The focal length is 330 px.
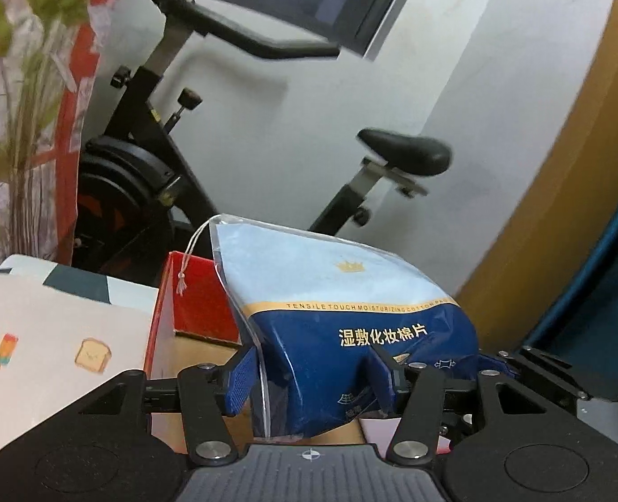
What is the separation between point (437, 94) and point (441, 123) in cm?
13.0

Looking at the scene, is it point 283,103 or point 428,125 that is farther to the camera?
point 428,125

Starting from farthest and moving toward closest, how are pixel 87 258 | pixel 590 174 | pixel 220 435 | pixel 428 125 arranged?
pixel 428 125
pixel 87 258
pixel 590 174
pixel 220 435

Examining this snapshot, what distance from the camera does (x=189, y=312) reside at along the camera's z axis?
0.39 metres

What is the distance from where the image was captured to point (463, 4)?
2.744 ft

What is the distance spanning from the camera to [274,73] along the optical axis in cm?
91.6

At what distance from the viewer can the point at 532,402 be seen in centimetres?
6.8

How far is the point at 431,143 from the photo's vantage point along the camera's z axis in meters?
0.77

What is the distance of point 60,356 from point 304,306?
335 mm

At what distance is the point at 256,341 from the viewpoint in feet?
0.45

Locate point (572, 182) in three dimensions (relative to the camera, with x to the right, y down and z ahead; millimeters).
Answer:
(559, -156, 541)

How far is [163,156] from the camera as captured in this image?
719 mm

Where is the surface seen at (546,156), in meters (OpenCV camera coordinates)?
(0.523, -0.219, 0.586)

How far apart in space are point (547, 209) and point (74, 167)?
0.96 meters

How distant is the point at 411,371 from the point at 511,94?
92.4 centimetres

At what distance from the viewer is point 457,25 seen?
0.88 metres

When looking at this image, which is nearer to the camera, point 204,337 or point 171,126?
point 204,337

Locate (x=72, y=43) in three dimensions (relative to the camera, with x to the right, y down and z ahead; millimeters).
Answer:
(-360, -326, 340)

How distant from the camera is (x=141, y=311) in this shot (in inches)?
16.39

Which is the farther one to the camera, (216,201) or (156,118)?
(216,201)

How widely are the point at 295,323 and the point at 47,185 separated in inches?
21.72

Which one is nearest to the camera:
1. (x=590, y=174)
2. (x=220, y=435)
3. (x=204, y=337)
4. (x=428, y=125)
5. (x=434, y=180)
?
(x=220, y=435)

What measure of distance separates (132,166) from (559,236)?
3.280ft
